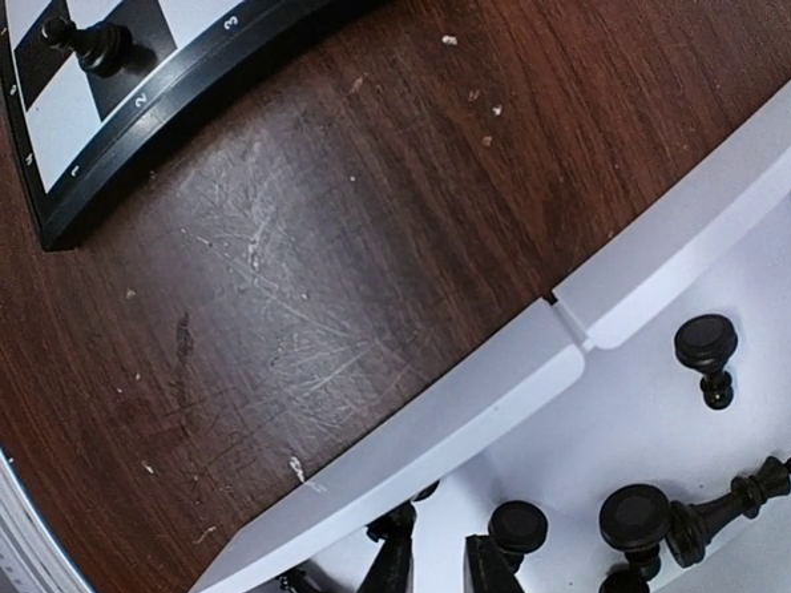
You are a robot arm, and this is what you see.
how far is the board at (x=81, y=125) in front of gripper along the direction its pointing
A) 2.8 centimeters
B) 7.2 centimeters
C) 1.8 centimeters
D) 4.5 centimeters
D

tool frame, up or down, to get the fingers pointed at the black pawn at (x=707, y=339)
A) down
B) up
B

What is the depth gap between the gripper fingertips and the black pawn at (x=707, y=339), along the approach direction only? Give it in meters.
0.016 meters

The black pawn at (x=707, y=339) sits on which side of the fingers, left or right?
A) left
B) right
B

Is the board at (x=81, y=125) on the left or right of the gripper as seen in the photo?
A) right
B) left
B

